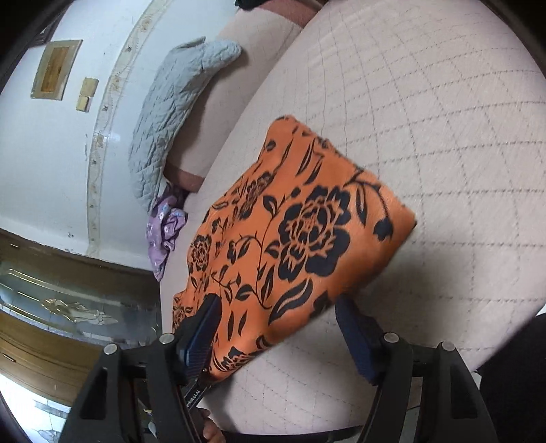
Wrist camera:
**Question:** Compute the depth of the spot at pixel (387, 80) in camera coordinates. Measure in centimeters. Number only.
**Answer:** 14.8

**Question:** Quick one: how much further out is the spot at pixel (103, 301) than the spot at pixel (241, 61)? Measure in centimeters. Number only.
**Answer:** 50.6

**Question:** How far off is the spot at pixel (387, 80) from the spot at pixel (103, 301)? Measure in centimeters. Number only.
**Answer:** 156.3

